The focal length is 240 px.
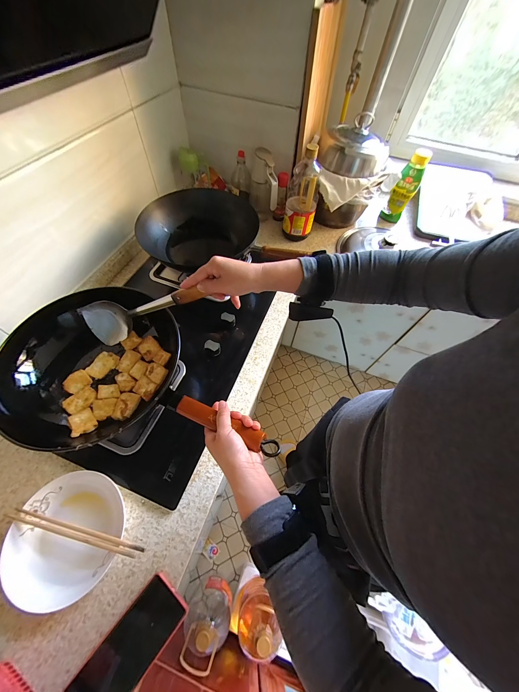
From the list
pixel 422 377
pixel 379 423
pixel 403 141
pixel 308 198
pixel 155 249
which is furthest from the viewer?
pixel 403 141

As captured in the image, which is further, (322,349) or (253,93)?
(322,349)

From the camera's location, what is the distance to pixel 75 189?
1.899ft

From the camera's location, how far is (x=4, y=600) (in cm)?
36.5

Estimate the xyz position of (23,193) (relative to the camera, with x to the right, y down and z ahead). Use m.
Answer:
(-0.482, -0.313, 0.498)

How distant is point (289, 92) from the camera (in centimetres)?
65.4

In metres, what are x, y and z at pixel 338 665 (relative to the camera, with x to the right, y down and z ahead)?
(0.067, 0.270, 0.206)

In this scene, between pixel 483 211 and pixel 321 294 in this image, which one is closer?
pixel 321 294

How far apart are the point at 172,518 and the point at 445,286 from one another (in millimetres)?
568

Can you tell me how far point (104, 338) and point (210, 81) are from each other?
806 millimetres

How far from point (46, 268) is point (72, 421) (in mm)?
397

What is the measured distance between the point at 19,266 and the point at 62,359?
0.263m

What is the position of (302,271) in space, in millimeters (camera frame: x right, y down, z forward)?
(63, -109, 353)

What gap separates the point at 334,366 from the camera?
1434mm

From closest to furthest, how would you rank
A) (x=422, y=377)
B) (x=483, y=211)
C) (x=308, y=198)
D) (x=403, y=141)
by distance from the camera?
1. (x=422, y=377)
2. (x=308, y=198)
3. (x=483, y=211)
4. (x=403, y=141)

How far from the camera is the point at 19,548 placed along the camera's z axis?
394 mm

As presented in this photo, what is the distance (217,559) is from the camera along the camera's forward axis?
98.8 centimetres

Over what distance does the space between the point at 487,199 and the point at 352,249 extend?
0.561 metres

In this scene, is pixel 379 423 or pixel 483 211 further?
pixel 483 211

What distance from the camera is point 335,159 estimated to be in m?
0.731

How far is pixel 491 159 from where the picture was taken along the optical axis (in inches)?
38.60

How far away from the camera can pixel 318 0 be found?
620 millimetres

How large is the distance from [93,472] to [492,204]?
1.473 meters
